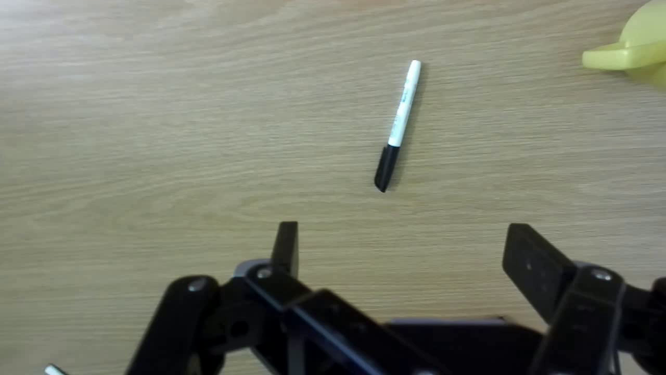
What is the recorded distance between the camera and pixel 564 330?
0.275ft

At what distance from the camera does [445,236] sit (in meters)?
0.45

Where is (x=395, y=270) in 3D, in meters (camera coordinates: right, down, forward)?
(0.076, 0.098, 0.461)

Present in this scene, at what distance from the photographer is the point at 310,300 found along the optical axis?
9.5 centimetres

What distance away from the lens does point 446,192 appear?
429mm

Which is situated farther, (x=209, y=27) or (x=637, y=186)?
(x=637, y=186)

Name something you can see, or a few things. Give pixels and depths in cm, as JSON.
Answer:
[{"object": "marker", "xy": [400, 125], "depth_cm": 39.3}]

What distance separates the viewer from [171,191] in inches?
16.70

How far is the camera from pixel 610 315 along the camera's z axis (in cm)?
9.0

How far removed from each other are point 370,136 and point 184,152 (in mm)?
200

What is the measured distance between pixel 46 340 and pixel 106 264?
0.496ft

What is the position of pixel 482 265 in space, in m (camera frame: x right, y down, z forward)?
(0.180, 0.092, 0.460)

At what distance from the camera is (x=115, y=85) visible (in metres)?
0.39

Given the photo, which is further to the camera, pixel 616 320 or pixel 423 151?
pixel 423 151

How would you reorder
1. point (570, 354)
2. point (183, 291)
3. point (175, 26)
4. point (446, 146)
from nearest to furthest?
point (570, 354) → point (183, 291) → point (175, 26) → point (446, 146)

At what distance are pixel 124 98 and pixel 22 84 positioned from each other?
0.10m

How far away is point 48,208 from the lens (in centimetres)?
43.0

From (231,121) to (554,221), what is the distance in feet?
1.25
